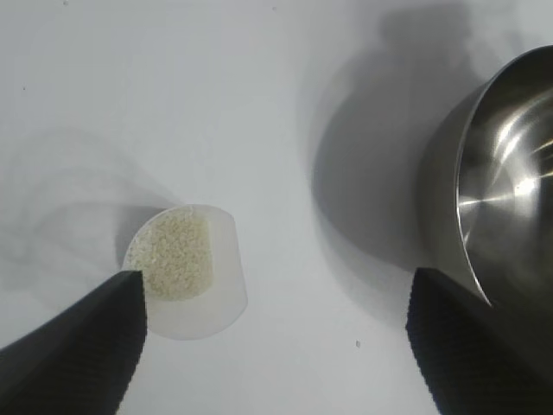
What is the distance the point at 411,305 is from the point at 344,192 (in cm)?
24.1

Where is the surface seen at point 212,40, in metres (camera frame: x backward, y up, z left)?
(-0.328, 0.114, 0.050)

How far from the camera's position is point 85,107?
0.295 m

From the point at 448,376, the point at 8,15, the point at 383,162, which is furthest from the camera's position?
the point at 383,162

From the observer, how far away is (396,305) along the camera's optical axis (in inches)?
14.74

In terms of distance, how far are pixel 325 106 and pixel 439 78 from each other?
0.119 meters

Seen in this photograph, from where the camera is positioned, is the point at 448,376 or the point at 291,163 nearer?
the point at 448,376

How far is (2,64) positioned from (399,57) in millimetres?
297

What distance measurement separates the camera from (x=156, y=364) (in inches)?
11.96

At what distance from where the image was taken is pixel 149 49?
12.27 inches

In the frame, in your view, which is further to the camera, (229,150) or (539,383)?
(229,150)

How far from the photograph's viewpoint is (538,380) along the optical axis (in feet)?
0.227

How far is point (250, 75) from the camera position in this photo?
33.7 centimetres

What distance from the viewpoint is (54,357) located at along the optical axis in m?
0.078

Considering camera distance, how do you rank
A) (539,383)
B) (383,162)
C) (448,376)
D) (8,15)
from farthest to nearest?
(383,162), (8,15), (448,376), (539,383)

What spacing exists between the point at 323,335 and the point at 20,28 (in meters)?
0.299

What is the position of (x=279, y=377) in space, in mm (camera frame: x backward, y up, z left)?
(-335, -136, 2)

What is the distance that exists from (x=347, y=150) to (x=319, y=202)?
5.0 centimetres

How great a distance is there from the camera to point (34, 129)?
28.4 centimetres

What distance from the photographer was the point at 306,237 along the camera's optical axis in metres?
0.347

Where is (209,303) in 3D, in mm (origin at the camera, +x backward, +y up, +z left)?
(-314, -75, 51)

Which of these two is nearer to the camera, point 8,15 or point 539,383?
point 539,383

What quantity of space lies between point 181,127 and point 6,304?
0.156 m
